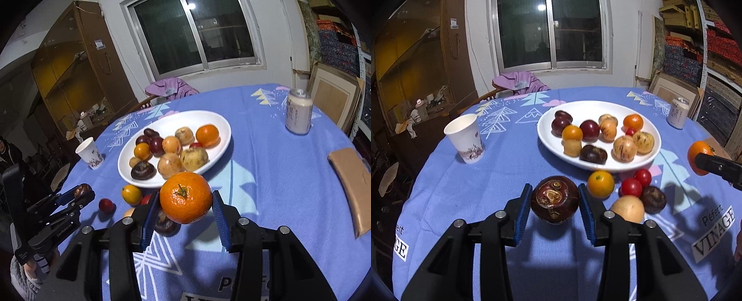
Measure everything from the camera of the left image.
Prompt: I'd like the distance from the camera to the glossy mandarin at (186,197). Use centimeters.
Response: 10.1 centimeters.

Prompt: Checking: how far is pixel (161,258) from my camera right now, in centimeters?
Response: 15.5 centimeters.

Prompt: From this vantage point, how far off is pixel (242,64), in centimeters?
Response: 110.3 centimeters.

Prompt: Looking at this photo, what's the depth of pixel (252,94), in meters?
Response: 0.441 meters.

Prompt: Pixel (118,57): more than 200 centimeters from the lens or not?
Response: No.

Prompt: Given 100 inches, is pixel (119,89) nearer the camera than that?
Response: Yes.

